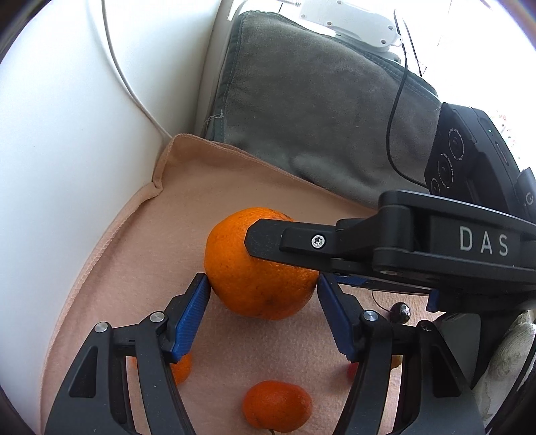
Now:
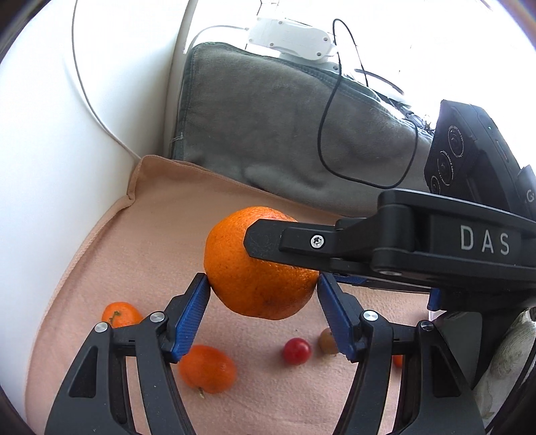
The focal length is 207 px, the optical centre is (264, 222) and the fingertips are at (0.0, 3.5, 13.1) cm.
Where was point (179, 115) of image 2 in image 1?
[219, 90]
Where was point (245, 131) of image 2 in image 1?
[298, 114]
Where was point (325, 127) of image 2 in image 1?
[392, 122]
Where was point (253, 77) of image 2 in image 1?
[314, 54]
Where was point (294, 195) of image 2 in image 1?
[347, 192]
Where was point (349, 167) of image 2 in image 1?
[405, 166]
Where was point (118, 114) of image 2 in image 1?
[147, 80]
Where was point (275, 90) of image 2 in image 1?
[338, 73]
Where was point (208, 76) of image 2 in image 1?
[260, 46]
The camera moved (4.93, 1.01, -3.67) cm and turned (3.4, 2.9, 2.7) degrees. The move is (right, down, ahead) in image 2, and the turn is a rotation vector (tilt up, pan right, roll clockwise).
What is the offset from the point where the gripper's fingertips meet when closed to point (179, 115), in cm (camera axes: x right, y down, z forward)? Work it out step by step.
Same point in image 1: (219, 90)
Lens distortion: too large to triangulate
Depth by eye ≈ 24.0 cm
Right of the camera ≈ -11.8 cm
Down from the camera ≈ -14.7 cm
From the fingertips = (right, down, depth) - fingertips = (-11.8, -14.7, 24.0) - (0.0, 3.5, 13.1) = (-11.8, -18.2, 10.9) cm
Between the fingers? no
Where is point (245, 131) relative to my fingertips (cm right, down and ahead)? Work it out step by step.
Same point in image 1: (298, 114)
Lens distortion: too large to triangulate
Depth by eye ≈ 25.7 cm
Right of the camera ≈ -2.6 cm
Down from the camera ≈ -12.3 cm
From the fingertips = (right, down, depth) - fingertips = (-2.6, -12.3, 25.7) - (0.0, 3.5, 13.1) = (-2.6, -15.8, 12.6) cm
Between the fingers? no
